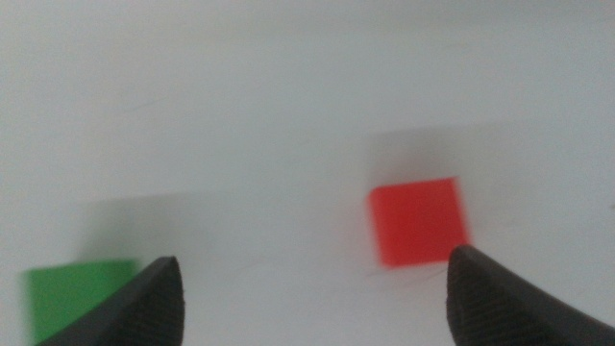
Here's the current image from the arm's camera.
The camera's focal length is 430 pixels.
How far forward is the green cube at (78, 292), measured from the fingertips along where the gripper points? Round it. That'd be 11 cm.
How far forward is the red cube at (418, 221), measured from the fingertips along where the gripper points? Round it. That'd be 12 cm.
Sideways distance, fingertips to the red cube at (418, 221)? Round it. Approximately 6 cm to the right.
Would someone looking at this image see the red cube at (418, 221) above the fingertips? Yes.
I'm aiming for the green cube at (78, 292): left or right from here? Easy: left.
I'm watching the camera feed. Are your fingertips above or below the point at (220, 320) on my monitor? In the shot, the fingertips are above the point at (220, 320).
